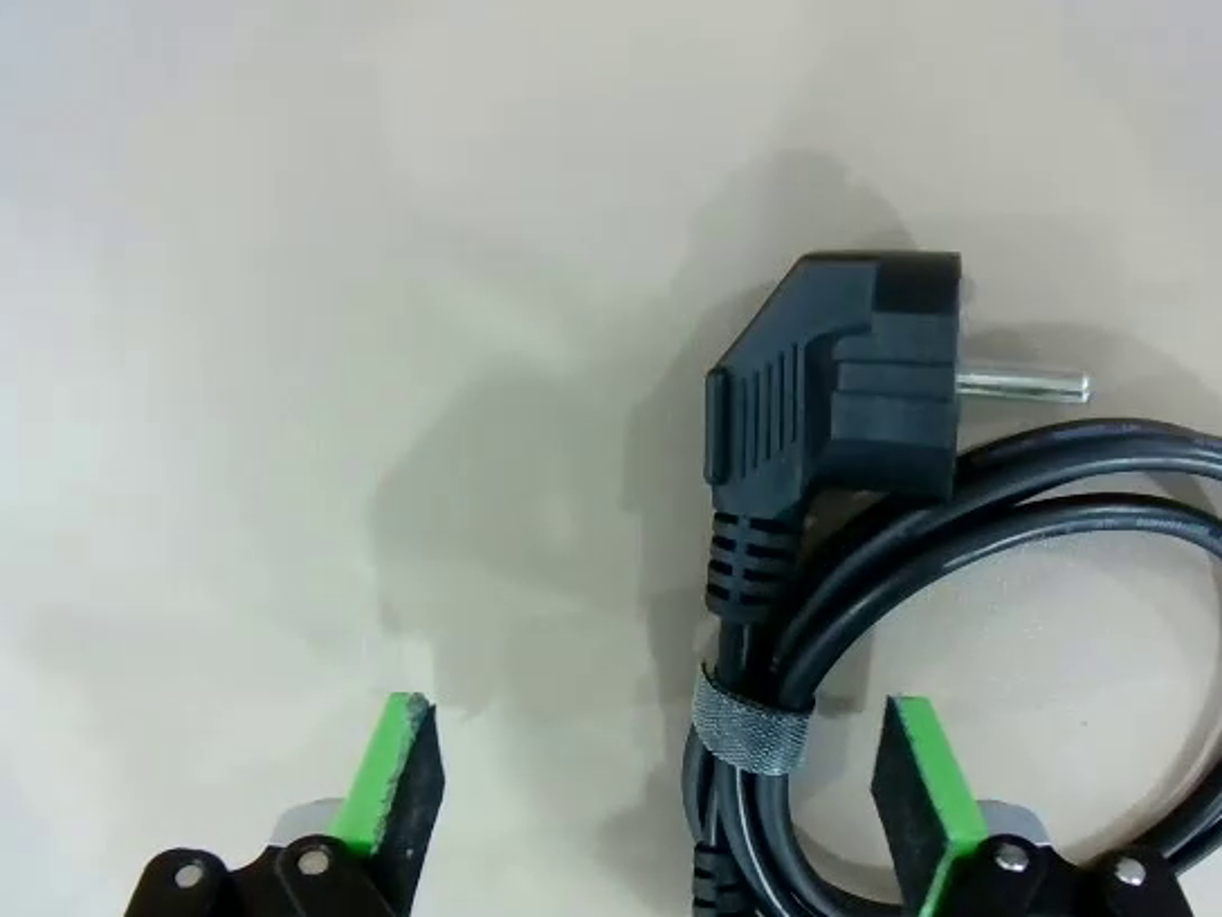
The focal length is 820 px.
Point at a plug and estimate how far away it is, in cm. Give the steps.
Location: (841, 383)
Edges: (766, 304), (899, 494)
Size in pixels = sqrt((899 - 766)^2 + (494 - 304)^2) = 232 px
True size: about 3.3 cm
Distance from the camera = focal length * true size / size in pixels = 820 * 3.3 / 232 = 11.7 cm
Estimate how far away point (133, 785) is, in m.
0.174
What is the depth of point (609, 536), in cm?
14.5
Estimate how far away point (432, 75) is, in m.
0.118
